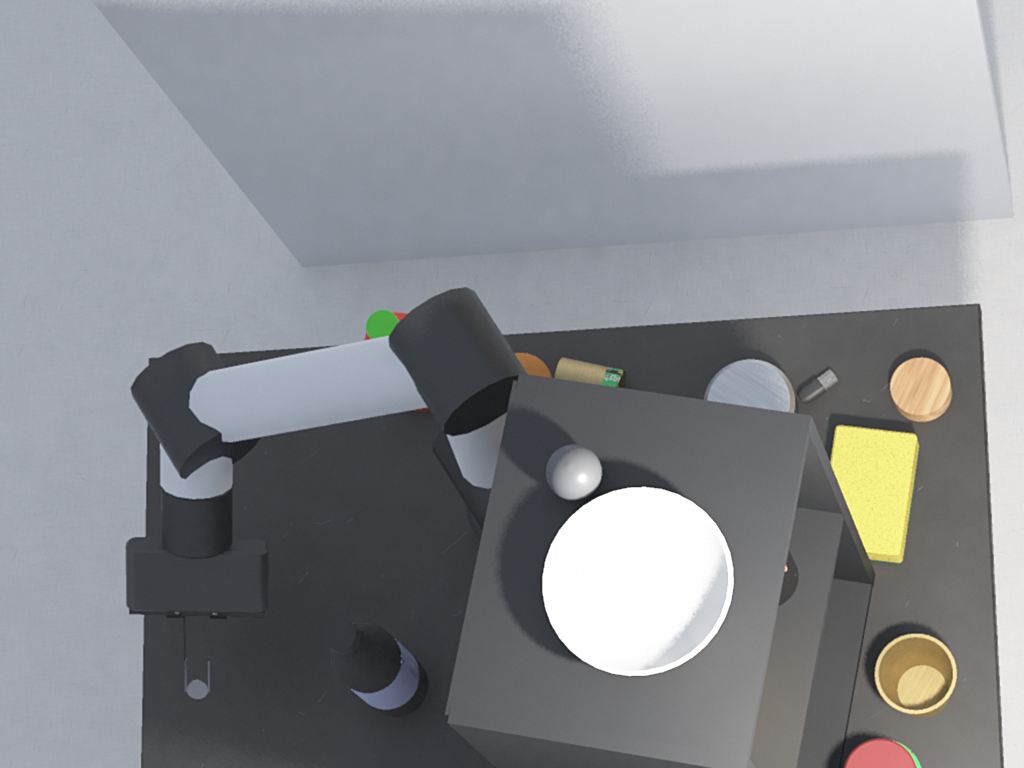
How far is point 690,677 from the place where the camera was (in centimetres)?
274.3

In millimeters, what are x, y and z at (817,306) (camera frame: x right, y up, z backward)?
(343, 87, -4060)

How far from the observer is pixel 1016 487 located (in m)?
3.961

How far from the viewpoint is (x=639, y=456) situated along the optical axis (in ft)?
9.183

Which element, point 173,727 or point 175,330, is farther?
point 175,330

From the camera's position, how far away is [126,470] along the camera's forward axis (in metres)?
4.161

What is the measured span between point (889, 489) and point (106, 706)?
1171 millimetres

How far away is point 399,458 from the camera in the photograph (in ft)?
11.193

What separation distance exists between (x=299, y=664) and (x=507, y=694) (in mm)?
639

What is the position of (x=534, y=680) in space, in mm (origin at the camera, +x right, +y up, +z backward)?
(17, -227, -2765)

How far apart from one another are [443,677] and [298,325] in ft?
2.990

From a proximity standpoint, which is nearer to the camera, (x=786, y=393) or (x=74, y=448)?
(x=786, y=393)

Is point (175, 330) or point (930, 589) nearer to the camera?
point (930, 589)

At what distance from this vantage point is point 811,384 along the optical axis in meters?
3.344

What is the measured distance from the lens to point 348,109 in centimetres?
369.6

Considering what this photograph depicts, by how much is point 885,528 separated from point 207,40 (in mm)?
822

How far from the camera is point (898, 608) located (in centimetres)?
328.3
